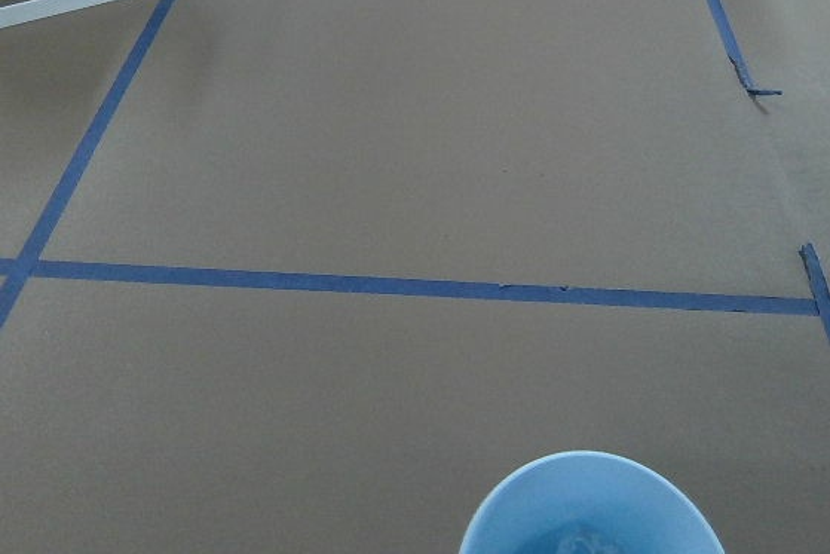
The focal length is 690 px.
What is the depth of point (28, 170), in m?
0.38
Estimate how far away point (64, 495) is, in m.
0.27
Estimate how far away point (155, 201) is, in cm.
36.9
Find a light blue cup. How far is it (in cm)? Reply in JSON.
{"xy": [582, 501], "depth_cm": 22.6}
